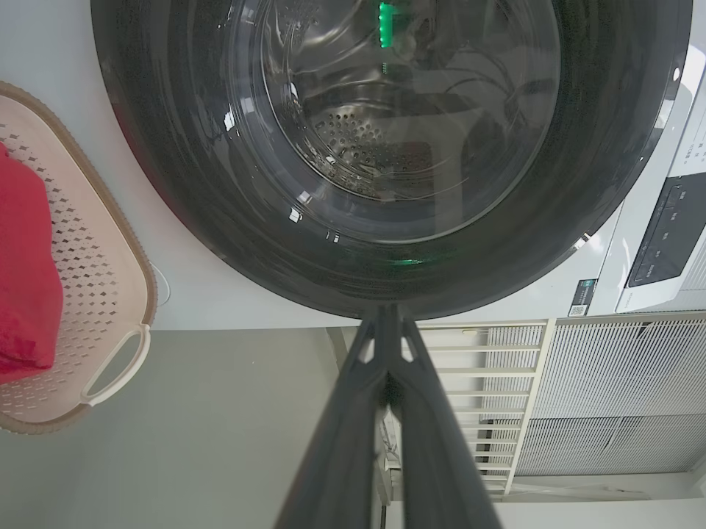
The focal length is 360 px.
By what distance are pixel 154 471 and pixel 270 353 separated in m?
0.53

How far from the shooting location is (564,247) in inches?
14.33

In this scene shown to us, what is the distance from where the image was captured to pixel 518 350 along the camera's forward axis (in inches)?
68.95

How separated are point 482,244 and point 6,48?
52.4 cm

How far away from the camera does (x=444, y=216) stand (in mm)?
419

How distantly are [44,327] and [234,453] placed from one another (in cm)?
68.0

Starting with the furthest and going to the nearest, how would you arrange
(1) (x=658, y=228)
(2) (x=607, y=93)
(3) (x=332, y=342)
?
1. (3) (x=332, y=342)
2. (1) (x=658, y=228)
3. (2) (x=607, y=93)

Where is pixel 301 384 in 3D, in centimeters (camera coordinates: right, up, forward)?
(-19.7, -47.7, 141.0)

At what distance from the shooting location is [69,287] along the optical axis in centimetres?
48.5

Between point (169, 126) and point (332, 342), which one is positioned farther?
point (332, 342)

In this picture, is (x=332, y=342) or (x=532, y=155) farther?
(x=332, y=342)

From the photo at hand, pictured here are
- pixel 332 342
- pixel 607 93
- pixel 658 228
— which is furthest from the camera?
pixel 332 342

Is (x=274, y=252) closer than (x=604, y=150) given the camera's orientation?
No

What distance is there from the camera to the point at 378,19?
0.36 meters

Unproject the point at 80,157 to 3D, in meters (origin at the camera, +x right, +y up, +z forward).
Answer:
(-0.293, 0.115, 0.412)

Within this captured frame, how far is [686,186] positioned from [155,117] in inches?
22.36

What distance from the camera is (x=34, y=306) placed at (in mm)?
380

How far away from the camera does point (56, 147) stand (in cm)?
40.1

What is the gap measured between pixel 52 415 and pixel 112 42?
35.2 cm

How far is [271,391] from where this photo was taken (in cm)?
115.1

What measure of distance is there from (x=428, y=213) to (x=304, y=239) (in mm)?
151

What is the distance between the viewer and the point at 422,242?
420 mm

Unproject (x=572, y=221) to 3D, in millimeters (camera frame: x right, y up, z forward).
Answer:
(229, 45, 354)
